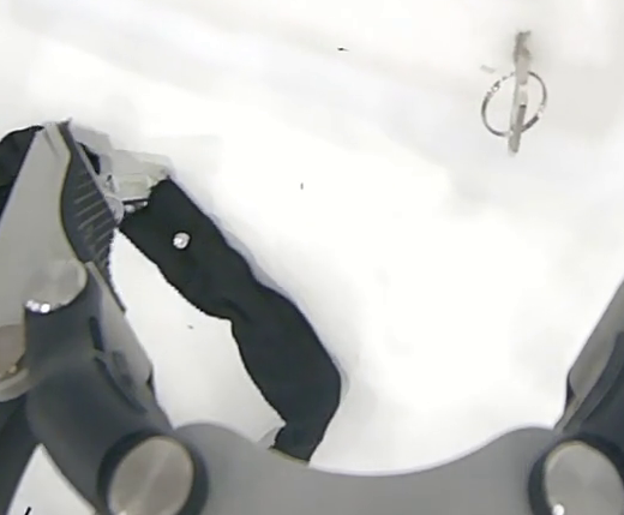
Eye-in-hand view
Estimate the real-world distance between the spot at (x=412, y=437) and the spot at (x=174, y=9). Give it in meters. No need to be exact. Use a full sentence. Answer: The 3D distance between the spot at (x=412, y=437) and the spot at (x=174, y=9) comes to 0.22 metres.
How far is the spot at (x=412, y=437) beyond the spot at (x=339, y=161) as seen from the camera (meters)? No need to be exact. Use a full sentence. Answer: Relative to the camera, the spot at (x=412, y=437) is deeper than the spot at (x=339, y=161) by 0.05 metres.
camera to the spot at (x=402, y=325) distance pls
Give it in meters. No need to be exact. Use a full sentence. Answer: The range from the camera to the spot at (x=402, y=325) is 0.27 metres.
